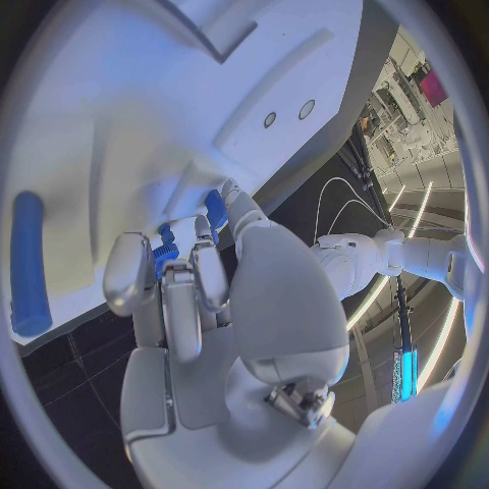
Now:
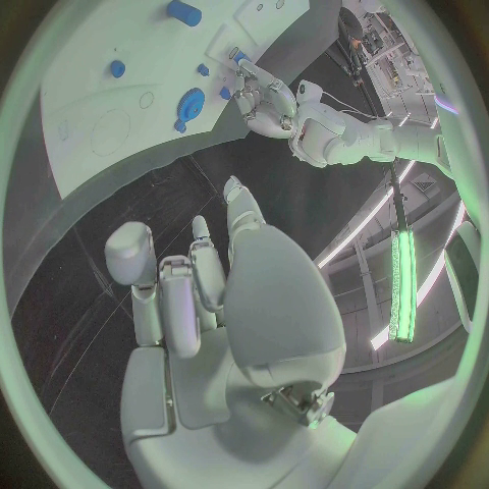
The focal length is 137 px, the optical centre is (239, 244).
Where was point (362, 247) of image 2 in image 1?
[360, 331]
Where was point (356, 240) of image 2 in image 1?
[354, 326]
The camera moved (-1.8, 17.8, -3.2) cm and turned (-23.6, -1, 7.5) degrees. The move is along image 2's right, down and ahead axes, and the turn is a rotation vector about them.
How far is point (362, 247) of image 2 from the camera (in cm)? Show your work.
In image 1: (360, 331)
Lens distortion: too large to triangulate
Depth: about 214.2 cm
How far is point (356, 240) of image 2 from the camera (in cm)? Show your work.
In image 1: (354, 326)
Lens distortion: too large to triangulate
Depth: about 227.7 cm
